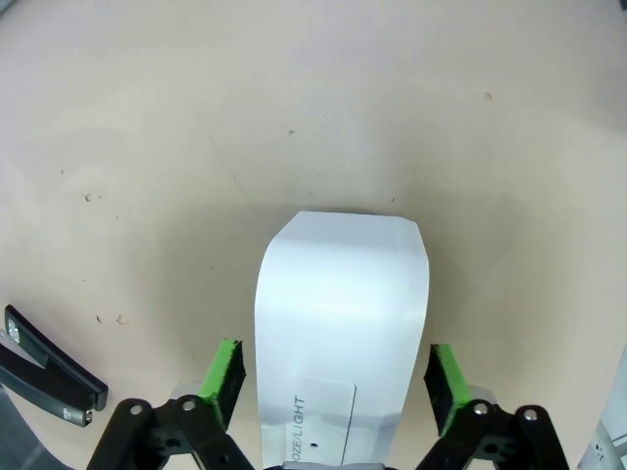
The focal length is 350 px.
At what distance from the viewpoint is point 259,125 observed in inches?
5.79

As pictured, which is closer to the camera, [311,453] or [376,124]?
[311,453]

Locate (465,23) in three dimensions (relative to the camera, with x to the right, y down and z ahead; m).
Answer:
(0.064, -0.092, 0.119)

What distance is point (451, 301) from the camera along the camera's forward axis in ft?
0.524

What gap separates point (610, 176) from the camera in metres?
0.127

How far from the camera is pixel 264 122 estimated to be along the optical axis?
5.76 inches

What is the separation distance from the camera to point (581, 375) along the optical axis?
163 mm

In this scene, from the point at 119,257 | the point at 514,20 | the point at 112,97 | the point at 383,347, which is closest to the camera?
the point at 383,347

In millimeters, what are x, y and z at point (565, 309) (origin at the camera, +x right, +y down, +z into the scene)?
(133, 36, 152)

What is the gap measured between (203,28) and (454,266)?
15.9 centimetres

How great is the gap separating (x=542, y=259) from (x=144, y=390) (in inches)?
10.16

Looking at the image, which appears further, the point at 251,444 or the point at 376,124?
the point at 251,444

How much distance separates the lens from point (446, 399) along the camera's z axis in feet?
0.382

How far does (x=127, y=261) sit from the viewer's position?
181 millimetres

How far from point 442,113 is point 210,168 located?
0.106 meters

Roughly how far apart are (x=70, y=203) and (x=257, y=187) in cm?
12.1

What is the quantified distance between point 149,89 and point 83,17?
0.071 m

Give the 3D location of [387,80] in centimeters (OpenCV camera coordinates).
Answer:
(3.0, -6.6, 13.3)

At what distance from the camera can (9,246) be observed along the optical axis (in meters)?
0.198

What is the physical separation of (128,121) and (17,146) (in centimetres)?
10.6

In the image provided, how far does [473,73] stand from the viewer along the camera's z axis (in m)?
0.126

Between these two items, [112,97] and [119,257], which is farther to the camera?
[119,257]

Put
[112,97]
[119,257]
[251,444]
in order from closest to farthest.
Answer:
[112,97] < [119,257] < [251,444]
